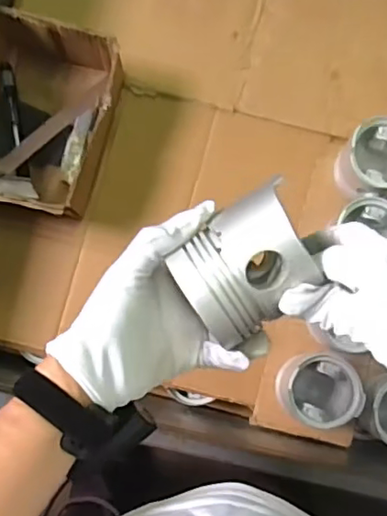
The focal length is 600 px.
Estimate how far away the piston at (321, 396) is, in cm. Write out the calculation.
Opposite edges: (275, 392), (364, 392)
Physical size: about 10.7 cm
Size in pixels = 364 - 275 = 89 px
Depth = focal length * physical size / size in pixels = 600 * 10.7 / 89 = 72.1 cm
